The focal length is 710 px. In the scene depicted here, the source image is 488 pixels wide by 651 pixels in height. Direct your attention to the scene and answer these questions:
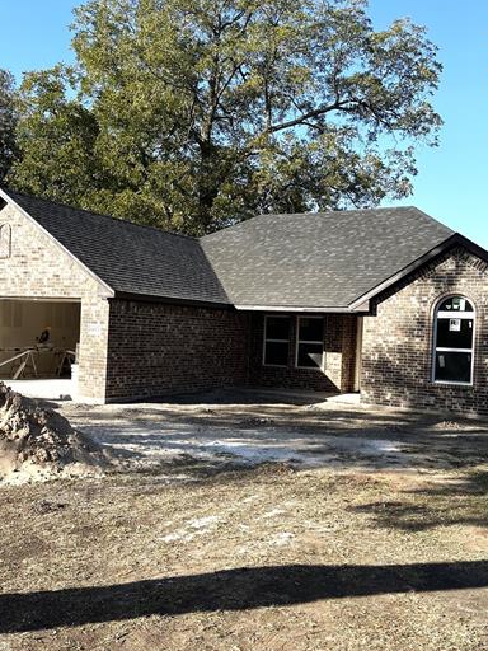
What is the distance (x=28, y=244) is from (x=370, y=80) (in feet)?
82.4

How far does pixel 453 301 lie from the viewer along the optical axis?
17002 millimetres

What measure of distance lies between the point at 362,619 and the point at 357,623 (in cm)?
7

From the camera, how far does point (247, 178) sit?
37.5 m

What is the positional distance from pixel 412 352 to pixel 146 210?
70.2 ft

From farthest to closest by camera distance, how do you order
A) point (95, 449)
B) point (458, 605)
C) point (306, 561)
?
point (95, 449) > point (306, 561) > point (458, 605)

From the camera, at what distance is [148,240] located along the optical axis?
22829 mm

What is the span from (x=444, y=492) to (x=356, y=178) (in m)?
30.1

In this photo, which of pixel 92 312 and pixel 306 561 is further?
pixel 92 312

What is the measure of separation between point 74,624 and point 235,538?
2.15 m

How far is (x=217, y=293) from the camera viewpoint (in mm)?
21689

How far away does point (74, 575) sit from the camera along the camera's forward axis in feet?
18.1

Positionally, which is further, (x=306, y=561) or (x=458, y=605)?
(x=306, y=561)

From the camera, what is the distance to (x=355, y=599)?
16.8ft

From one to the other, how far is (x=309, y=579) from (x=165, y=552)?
1321 millimetres

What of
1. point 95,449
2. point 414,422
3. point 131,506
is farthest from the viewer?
point 414,422

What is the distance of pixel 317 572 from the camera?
566 cm

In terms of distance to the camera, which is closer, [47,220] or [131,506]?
[131,506]

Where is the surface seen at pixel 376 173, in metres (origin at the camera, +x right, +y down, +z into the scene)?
(7.02, -8.02, 37.32)

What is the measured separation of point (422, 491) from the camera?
28.6ft

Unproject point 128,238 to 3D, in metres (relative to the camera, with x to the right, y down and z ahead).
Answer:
(-3.56, -2.69, 21.96)

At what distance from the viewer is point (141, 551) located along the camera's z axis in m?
6.12

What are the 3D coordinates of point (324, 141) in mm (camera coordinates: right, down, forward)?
(4159, -9450, 36415)
